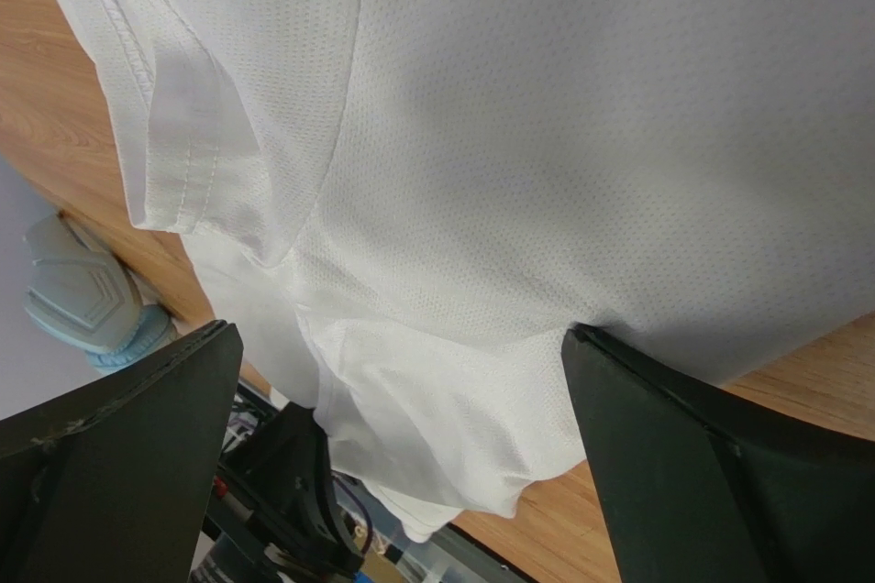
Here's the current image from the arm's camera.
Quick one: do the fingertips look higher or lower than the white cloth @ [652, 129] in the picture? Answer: lower
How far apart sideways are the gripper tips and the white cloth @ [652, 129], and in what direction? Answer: 39 mm to the right
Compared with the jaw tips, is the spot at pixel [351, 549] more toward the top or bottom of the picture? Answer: bottom
